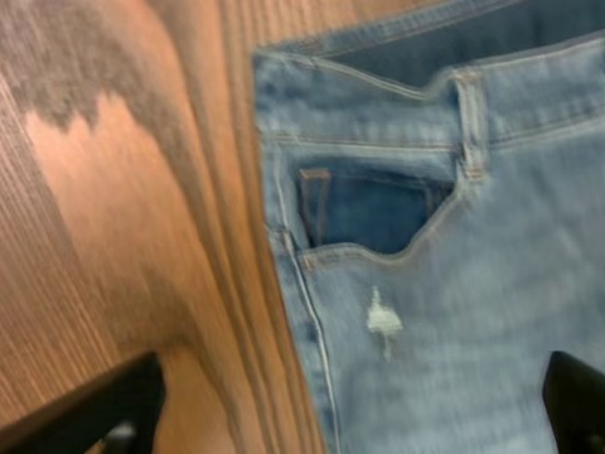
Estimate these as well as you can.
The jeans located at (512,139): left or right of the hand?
right
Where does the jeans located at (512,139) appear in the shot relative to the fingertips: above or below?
above
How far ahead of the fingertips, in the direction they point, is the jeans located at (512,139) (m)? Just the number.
0.153
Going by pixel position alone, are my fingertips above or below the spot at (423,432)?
above
